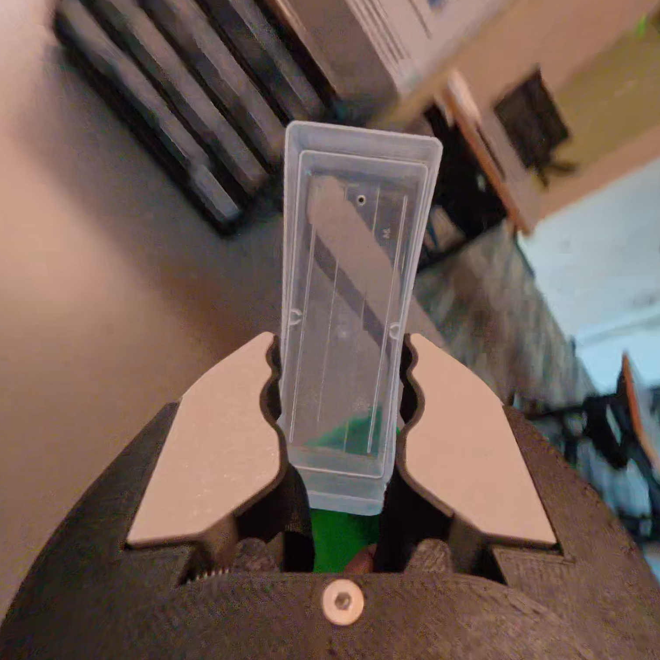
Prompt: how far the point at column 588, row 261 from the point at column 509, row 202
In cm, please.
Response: 334.8 cm

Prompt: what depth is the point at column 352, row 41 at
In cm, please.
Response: 36.5 cm

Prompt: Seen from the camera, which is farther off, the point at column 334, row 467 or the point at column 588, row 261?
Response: the point at column 588, row 261

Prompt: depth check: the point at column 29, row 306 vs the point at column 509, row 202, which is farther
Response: the point at column 509, row 202

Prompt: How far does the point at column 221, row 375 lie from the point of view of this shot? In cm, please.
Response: 10.3 cm

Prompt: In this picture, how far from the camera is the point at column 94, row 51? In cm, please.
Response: 38.7 cm

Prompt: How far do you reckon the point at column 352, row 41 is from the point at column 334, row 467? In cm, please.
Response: 40.1 cm

